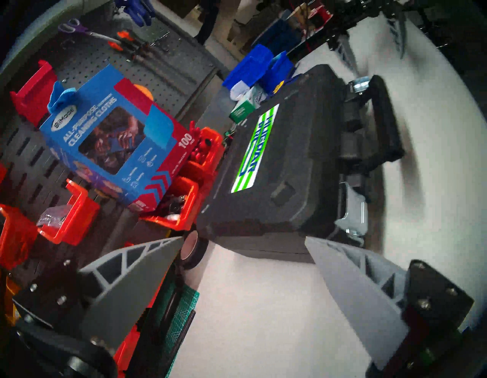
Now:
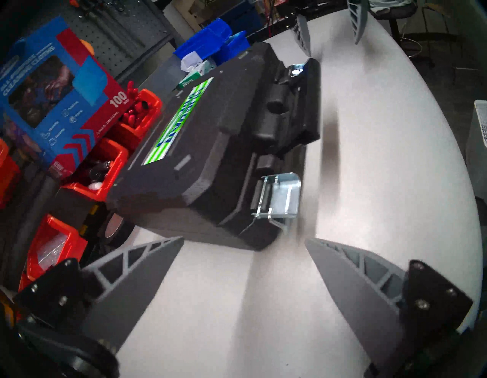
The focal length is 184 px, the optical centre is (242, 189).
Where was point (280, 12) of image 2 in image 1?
[315, 23]
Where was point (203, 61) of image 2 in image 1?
[250, 88]
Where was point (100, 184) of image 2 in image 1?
[178, 216]
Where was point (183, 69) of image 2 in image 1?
[233, 99]
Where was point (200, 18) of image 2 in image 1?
[239, 44]
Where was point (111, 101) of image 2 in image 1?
[180, 143]
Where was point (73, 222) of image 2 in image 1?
hidden
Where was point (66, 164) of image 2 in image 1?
[148, 202]
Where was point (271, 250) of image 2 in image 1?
hidden
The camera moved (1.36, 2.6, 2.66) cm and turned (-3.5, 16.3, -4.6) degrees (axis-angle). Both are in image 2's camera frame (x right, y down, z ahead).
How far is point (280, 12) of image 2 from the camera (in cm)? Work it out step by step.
Same point in image 1: (315, 23)
Lens distortion: too large to triangulate
Depth: about 67.4 cm
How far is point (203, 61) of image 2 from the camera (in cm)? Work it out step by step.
Same point in image 1: (250, 88)
Lens distortion: too large to triangulate
Depth: about 58.8 cm
